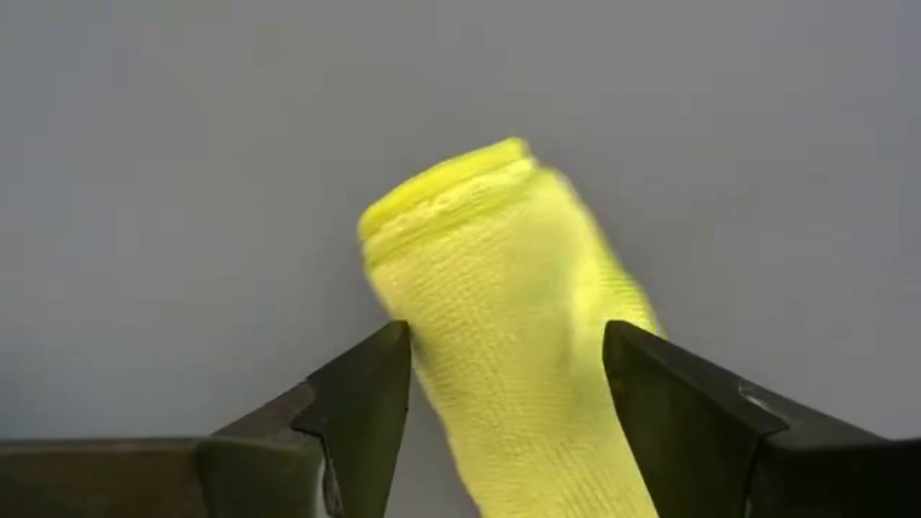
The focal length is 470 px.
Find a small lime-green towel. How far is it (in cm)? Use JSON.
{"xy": [491, 264], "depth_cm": 10.4}
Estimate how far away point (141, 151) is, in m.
0.128
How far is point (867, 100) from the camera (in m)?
0.134
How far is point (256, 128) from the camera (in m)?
0.128
